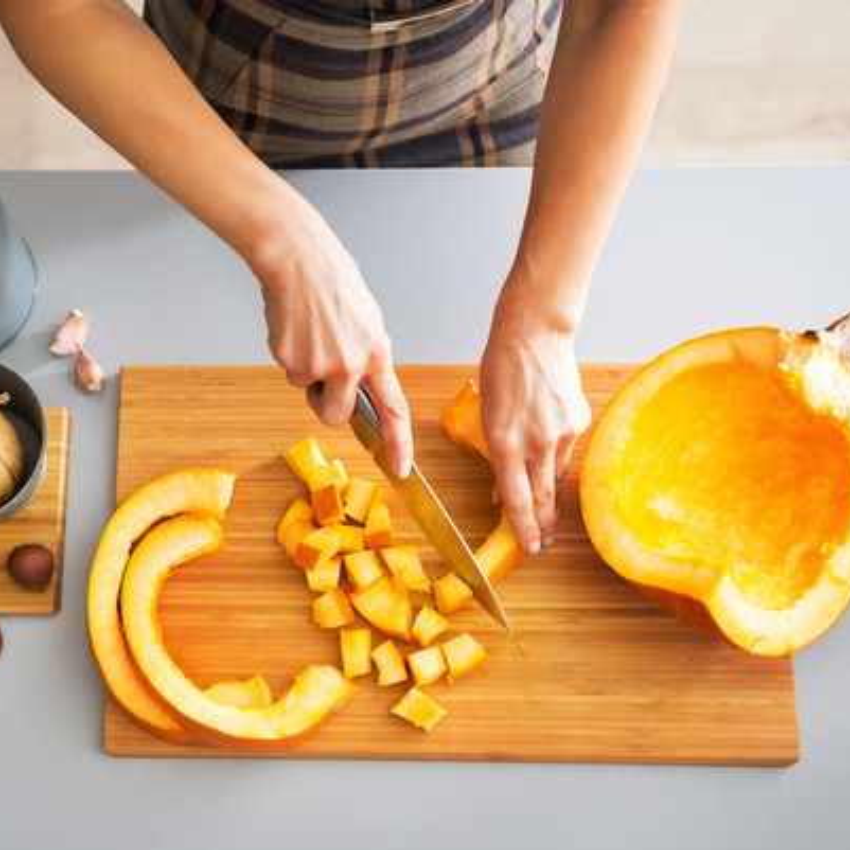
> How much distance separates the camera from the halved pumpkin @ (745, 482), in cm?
Its depth is about 96.3 cm.
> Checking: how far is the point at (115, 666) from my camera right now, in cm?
It's 91.6 cm away.
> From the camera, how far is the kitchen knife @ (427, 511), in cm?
I'd estimate 92.1 cm.
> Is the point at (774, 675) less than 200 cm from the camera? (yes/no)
Yes
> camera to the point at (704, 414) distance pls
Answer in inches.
37.9 in from the camera.
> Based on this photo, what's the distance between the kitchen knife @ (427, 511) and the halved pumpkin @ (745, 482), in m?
Somewhere around 0.214 m.
